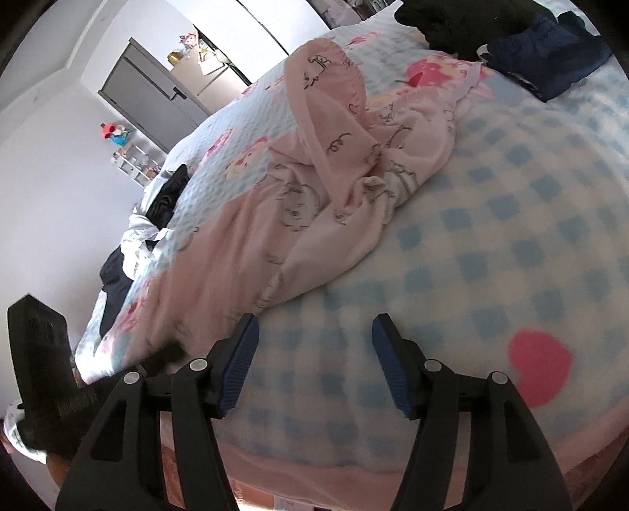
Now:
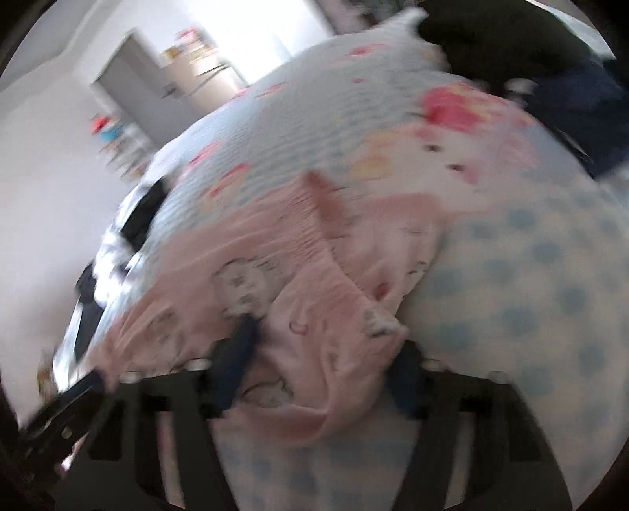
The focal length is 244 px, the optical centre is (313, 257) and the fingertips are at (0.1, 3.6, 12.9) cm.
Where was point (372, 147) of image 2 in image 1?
[369, 107]
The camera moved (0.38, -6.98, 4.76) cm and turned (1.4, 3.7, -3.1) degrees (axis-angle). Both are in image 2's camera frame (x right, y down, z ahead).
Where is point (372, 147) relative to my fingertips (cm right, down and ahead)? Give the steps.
Same point in image 1: (369, 107)
Lens distortion: too large to triangulate
Depth by eye ≈ 21.9 cm
Right of the camera ≈ 5.8 cm
Down from the camera ≈ -10.9 cm
From the fingertips = (right, down, depth) − fingertips = (5.8, -10.9, 21.9) − (0.1, 3.6, 12.9) = (5.7, -14.5, 9.0) cm
If I closed now, would that point be between the fingertips? no
